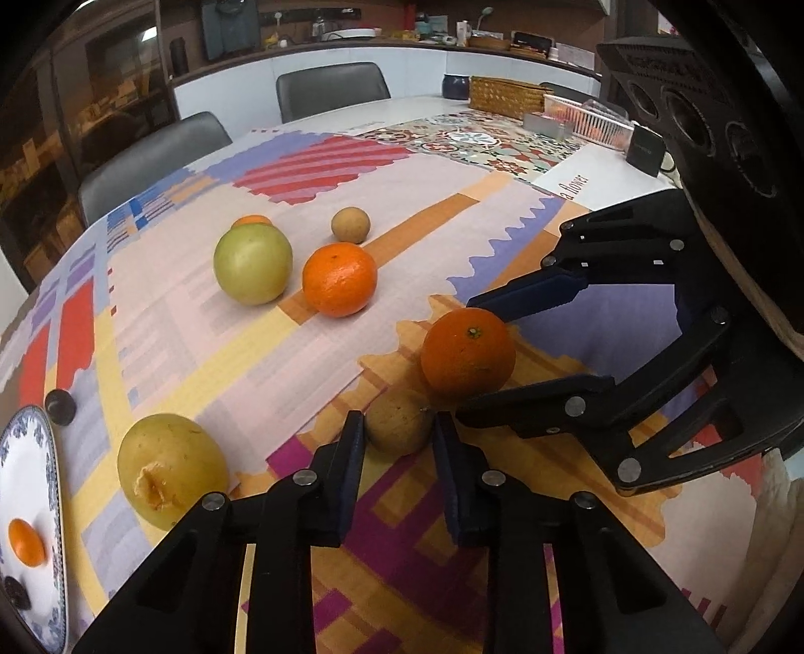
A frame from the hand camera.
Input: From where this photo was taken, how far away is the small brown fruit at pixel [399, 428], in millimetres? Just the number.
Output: 106
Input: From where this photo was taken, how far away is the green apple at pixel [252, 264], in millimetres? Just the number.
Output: 147
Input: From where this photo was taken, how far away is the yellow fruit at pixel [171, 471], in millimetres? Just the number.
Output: 75
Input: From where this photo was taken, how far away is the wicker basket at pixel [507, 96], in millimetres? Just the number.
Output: 522
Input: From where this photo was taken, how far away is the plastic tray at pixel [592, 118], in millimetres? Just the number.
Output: 446
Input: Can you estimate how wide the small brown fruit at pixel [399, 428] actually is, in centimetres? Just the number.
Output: 2.4
